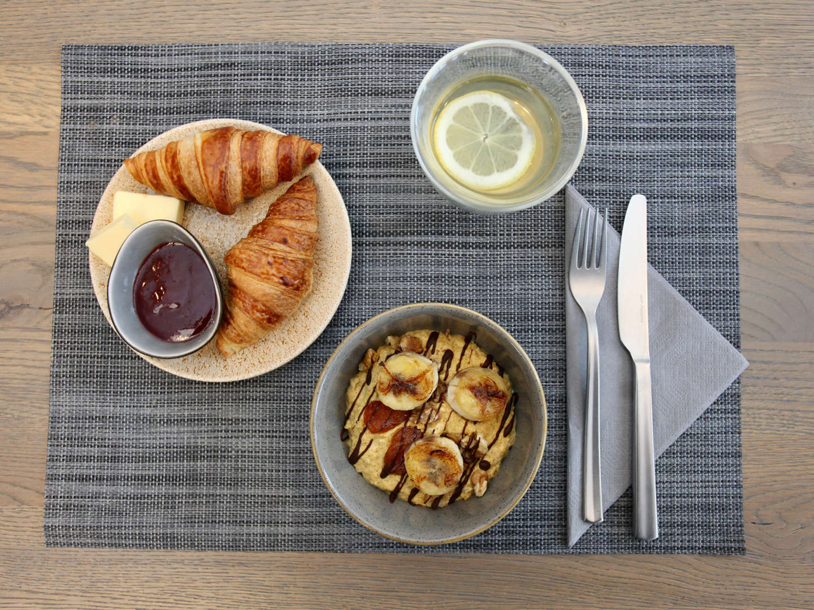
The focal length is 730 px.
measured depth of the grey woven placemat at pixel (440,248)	49.7 cm
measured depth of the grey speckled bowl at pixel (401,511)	45.1 cm
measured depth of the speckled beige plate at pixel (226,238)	48.2 cm
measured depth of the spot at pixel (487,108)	46.0 cm
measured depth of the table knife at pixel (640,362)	48.2 cm
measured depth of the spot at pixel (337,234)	47.1 cm
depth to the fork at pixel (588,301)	48.5 cm
